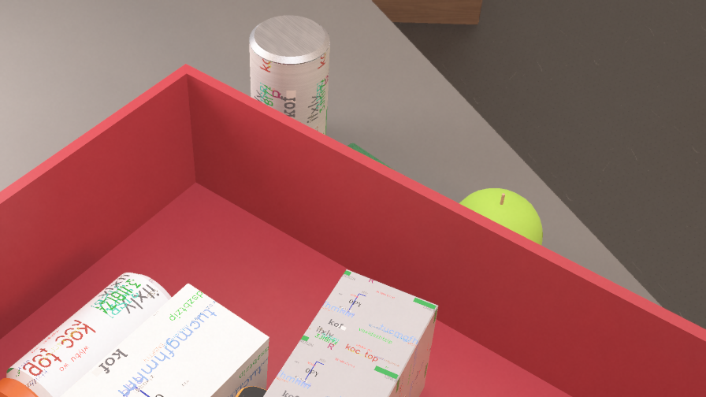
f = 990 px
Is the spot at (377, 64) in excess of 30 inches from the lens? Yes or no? Yes.
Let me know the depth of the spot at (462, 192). Approx. 33.9 inches.
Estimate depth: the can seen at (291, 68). Approx. 31.1 inches.
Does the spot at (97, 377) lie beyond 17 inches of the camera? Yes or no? Yes.
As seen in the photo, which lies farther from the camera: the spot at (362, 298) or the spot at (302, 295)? The spot at (302, 295).
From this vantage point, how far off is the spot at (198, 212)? Approx. 32.4 inches.
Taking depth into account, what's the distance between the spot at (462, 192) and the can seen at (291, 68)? Approx. 7.4 inches.
